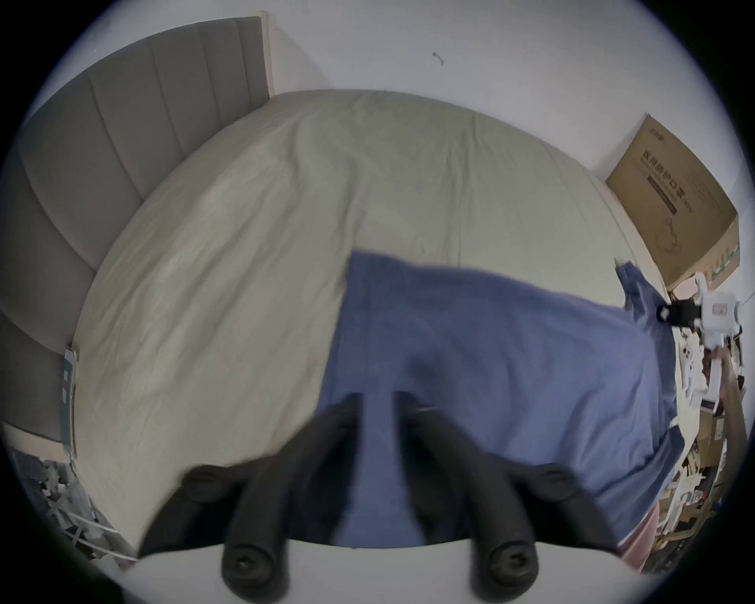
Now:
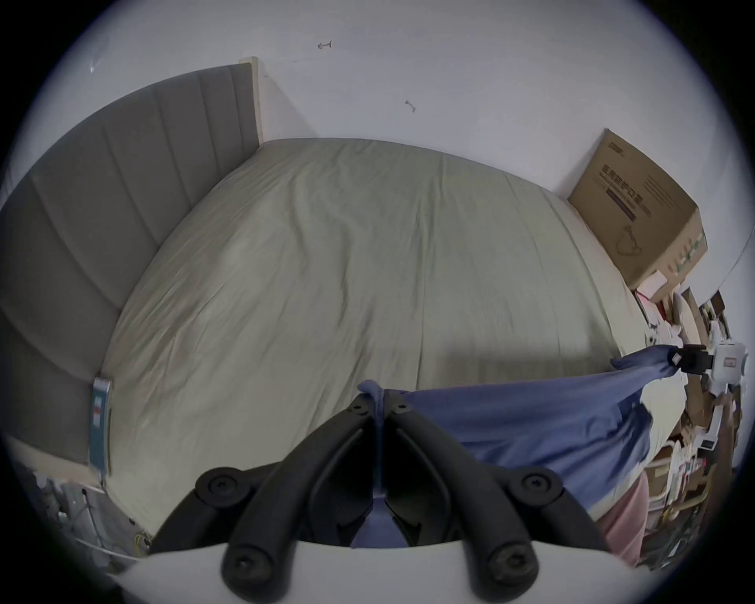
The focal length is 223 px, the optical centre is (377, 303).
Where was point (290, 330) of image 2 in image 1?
[260, 287]
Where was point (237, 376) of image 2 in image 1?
[186, 349]
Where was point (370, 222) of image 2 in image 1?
[388, 159]
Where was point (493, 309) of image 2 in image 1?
[548, 281]
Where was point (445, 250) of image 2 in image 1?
[485, 199]
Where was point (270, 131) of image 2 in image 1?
[281, 84]
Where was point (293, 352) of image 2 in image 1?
[259, 318]
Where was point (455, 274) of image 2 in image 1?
[499, 229]
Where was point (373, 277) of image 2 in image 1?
[388, 219]
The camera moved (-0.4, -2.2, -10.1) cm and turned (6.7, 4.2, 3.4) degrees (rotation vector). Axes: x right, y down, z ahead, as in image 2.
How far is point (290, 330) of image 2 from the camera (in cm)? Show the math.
Same point in image 1: (260, 287)
Lens distortion: too large to triangulate
Depth: about 27.1 cm
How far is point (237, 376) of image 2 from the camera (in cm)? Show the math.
Same point in image 1: (186, 349)
Lens distortion: too large to triangulate
Depth: about 22.8 cm
